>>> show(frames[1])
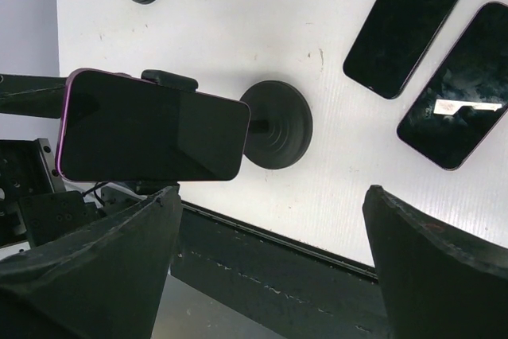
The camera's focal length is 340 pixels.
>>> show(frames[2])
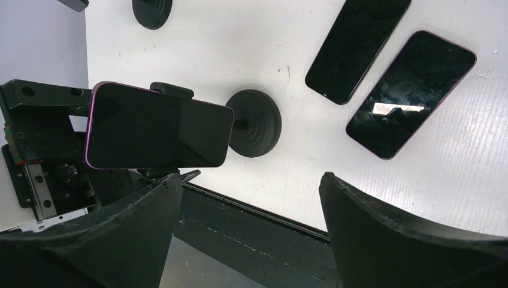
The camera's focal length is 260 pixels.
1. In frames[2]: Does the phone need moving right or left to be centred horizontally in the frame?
Right.
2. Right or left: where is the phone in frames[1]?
Left.
